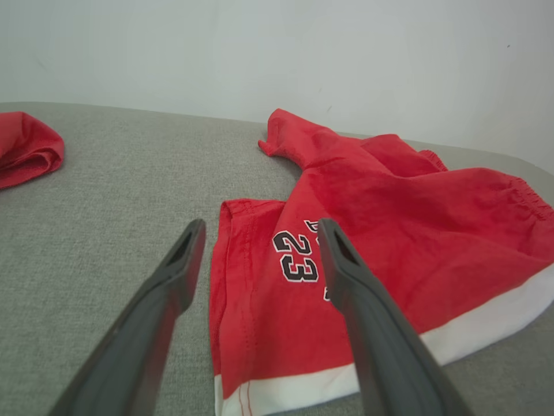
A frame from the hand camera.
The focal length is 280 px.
Of the point at (461, 63) and the garment at (385, 231), the more distant from the viewpoint is the point at (461, 63).
Of the point at (298, 188) and the point at (100, 96), the more distant from the viewpoint is the point at (100, 96).
The depth of the point at (96, 275) is 6.2 inches.
Seen from the camera, the point at (488, 116) lies at a depth of 28.1 inches.
